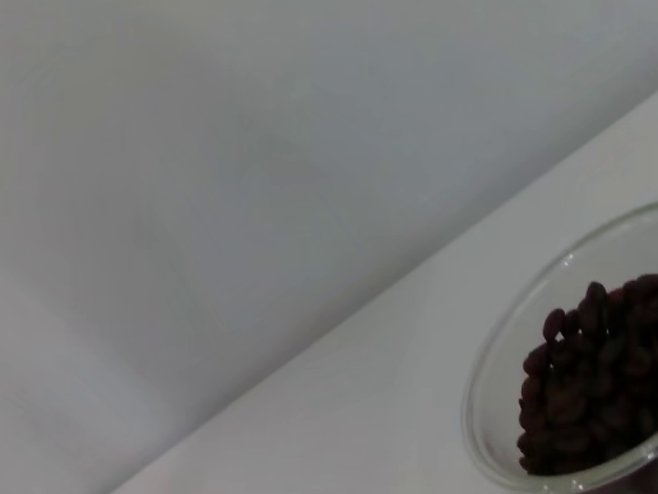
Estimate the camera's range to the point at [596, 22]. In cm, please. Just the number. 44.8
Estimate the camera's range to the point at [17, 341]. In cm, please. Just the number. 65.9
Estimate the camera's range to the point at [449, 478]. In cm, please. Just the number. 34.6
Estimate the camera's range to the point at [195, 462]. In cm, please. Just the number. 62.6
